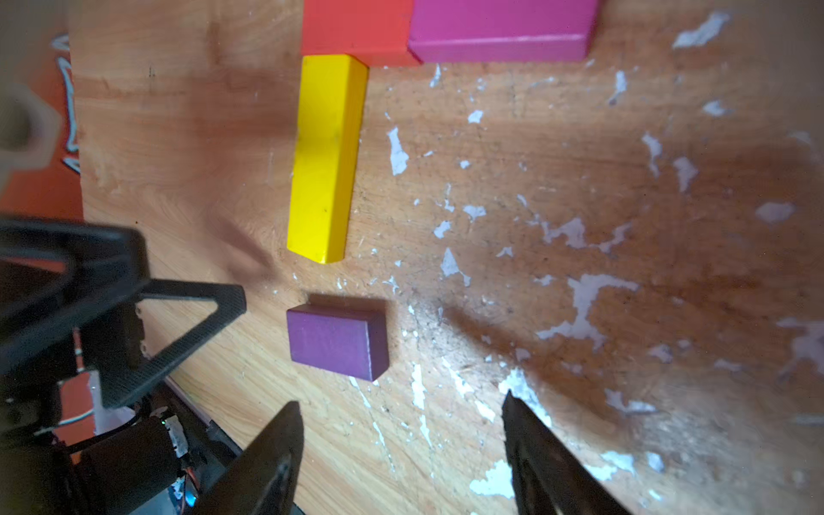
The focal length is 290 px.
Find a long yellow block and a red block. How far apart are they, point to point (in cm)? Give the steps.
Long yellow block: at (333, 77), depth ≈ 13.3 cm
Red block: at (362, 29), depth ≈ 12.0 cm
Difference across the image ≈ 1.9 cm
Depth difference = 13.3 - 12.0 = 1.3 cm
Distance = √(difference across the image² + depth difference²) = √(1.9² + 1.3²) = 2.3 cm
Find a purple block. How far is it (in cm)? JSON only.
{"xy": [336, 338], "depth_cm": 14.7}
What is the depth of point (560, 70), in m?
0.100
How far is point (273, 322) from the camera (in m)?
0.197
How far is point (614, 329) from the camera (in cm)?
9.9
